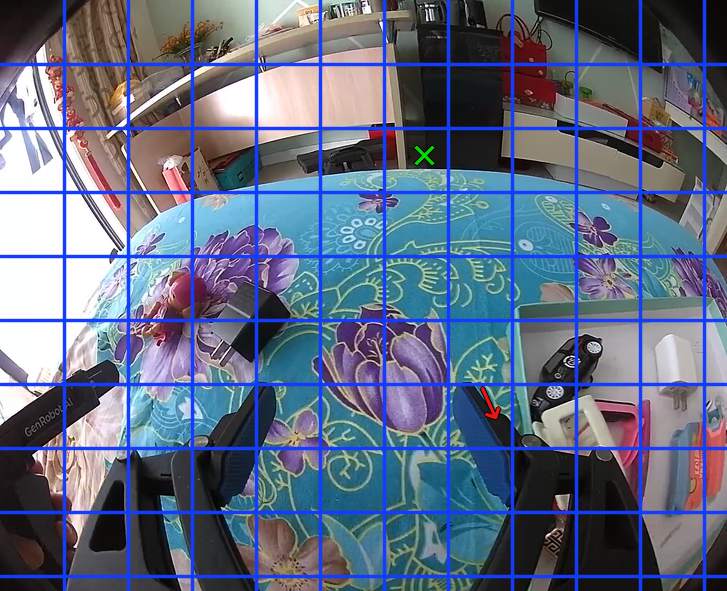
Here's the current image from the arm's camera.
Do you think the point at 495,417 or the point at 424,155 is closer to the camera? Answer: point at 495,417
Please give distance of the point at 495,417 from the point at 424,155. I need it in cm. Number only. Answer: 130.0
